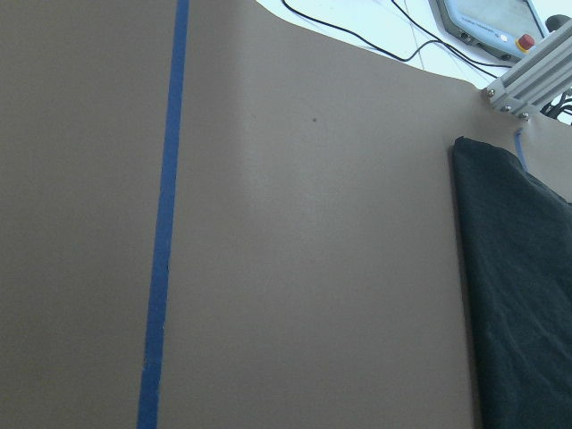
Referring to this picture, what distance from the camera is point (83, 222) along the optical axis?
245 mm

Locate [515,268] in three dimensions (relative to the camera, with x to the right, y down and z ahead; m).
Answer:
(0.215, 0.048, 0.390)

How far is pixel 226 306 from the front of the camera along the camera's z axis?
10.22 inches

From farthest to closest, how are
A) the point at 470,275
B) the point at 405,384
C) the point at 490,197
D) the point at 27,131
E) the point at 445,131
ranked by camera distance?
1. the point at 445,131
2. the point at 490,197
3. the point at 470,275
4. the point at 405,384
5. the point at 27,131

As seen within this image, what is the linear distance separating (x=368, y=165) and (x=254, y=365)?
20.1cm

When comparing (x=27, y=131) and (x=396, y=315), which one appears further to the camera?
(x=396, y=315)

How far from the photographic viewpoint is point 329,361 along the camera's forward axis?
27.3cm

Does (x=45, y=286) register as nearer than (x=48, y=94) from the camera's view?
Yes

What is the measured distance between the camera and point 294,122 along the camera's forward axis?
1.155ft

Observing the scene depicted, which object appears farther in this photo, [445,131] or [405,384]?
[445,131]

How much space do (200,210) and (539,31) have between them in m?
0.940

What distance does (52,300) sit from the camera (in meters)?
0.221

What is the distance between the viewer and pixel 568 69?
44.4 cm

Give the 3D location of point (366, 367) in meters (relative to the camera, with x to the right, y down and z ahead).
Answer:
(0.055, 0.102, 0.282)

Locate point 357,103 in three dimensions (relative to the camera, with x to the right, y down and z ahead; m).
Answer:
(0.068, -0.109, 0.398)

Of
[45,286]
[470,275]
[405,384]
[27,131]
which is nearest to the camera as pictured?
[45,286]

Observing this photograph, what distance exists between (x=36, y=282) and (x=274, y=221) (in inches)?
5.98

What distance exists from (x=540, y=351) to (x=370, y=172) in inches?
8.42

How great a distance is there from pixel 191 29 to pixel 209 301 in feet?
0.758

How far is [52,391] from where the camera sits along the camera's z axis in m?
0.204

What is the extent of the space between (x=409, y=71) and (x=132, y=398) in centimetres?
41.6

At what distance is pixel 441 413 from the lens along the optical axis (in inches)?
11.47

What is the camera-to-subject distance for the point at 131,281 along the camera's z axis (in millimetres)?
242
